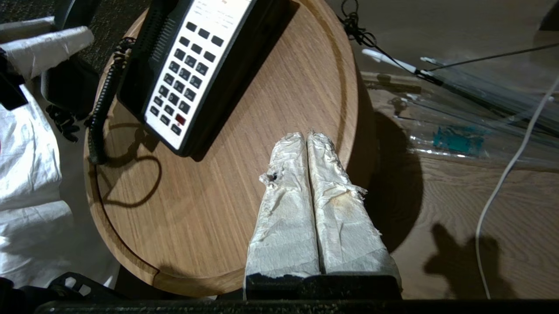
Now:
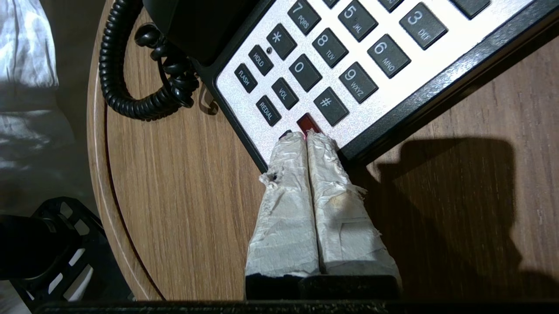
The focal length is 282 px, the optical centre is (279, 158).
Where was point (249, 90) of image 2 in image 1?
[157, 115]
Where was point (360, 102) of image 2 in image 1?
[192, 99]
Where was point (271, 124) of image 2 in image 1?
[167, 124]
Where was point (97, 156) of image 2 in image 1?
[92, 195]
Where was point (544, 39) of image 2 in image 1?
[259, 60]
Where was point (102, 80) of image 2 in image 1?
[91, 148]
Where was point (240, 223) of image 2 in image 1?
[174, 190]
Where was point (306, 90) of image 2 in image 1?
[175, 104]
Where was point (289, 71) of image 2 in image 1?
[168, 100]
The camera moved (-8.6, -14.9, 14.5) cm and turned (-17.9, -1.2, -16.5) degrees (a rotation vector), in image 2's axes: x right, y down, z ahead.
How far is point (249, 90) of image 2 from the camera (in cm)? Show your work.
Match in image 1: (157, 115)
Lens distortion: small
Without the rotation = (157, 115) rotated by (17.9, 1.2, 16.5) degrees = (182, -19)
Disparity in y = -19 - 90 = -109 px
Pixels from centre = -19 - 158 = -177 px
Depth = (focal length × move down - pixels from centre × move ahead) / disparity = (282 × (-14.9) - (-177) × 14.5) / (-109) = (-4201.8 - (-2566.5)) / (-109) = -1635.3 / (-109) = 15.0 cm
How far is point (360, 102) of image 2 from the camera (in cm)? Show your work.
Match in image 1: (192, 99)
Lens distortion: small
Without the rotation = (192, 99) rotated by (17.9, 1.2, 16.5) degrees = (223, -27)
Disparity in x = 223 - 360 = -137 px
Pixels from centre = 223 - 279 = -56 px
Depth = (focal length × move right - pixels from centre × move ahead) / disparity = (282 × (-8.6) - (-56) × 14.5) / (-137) = (-2425.2 - (-812)) / (-137) = -1613.2 / (-137) = 11.8 cm
